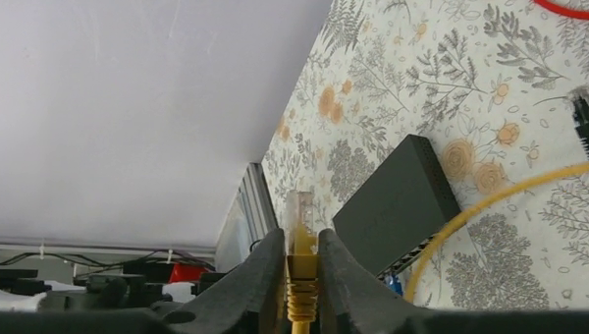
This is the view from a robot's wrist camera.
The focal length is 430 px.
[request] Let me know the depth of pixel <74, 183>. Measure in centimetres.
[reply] around 83.2 cm
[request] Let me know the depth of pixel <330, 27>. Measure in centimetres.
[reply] around 65.2 cm
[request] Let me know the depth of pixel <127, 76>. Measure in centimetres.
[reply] around 71.7 cm
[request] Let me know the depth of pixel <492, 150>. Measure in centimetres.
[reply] around 34.9 cm
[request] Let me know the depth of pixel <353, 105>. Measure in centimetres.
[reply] around 55.8 cm
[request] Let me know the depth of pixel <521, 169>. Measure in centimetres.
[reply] around 32.3 cm
